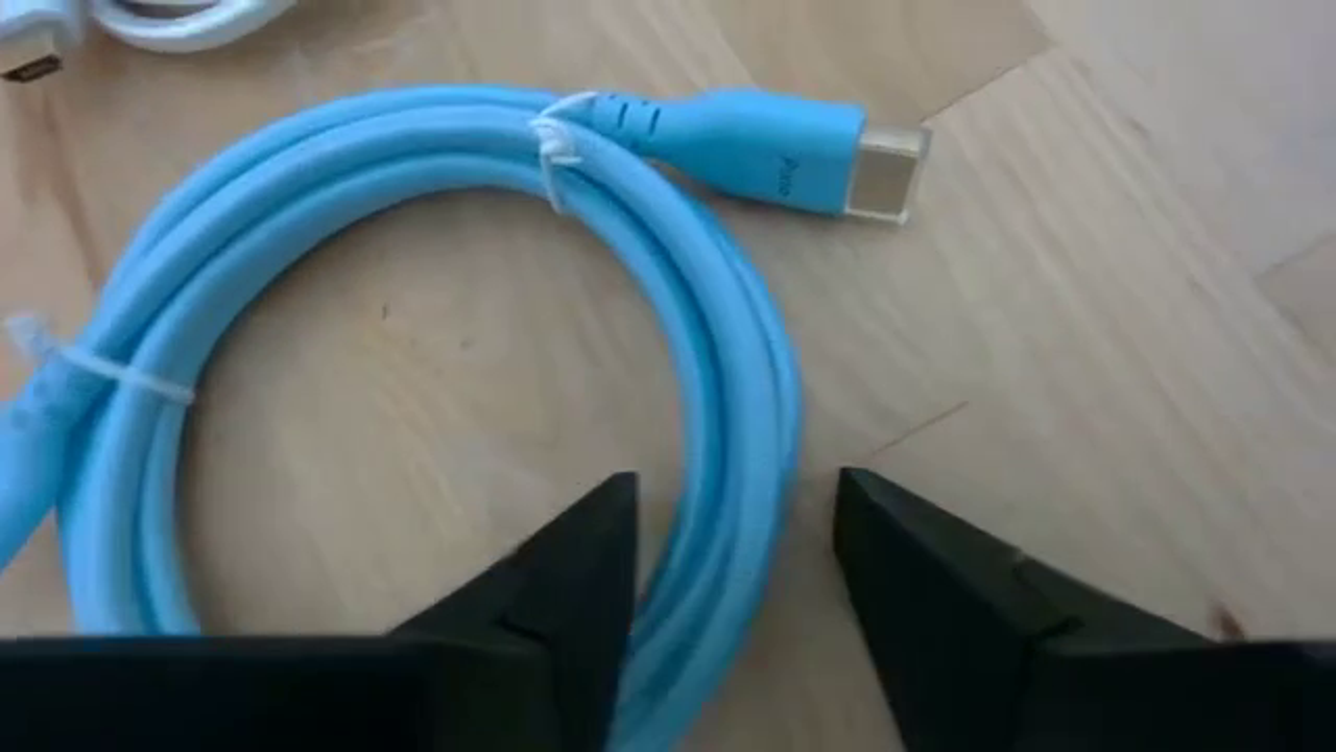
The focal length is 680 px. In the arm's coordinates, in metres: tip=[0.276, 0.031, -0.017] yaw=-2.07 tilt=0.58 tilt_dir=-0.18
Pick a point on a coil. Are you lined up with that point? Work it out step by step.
Coil: pixel (729, 521)
Spot straight below the gripper: (737, 496)
Error right in the picture ≈ 0.001 m
Error up in the picture ≈ -0.004 m
Picture right, in the arm's axes = (cos(yaw), sin(yaw)) = (cos(-2.07), sin(-2.07)) = (-0.479, -0.878)
Picture up, in the arm's axes = (-sin(yaw), cos(yaw)) = (0.878, -0.479)
Move = error right * picture right + error up * picture up = 0.001 * (-0.479, -0.878) + (-0.004) * (0.878, -0.479) = (-0.004, 0.001) m
Goal = tip + move = (0.276, 0.031) + (-0.004, 0.001) = (0.272, 0.032) m
Distance to move = sqrt((-0.004)^2 + 0.001^2) = 0.004 m
Lined up (within 0.02 m)? 0.004 < 0.02, so yes
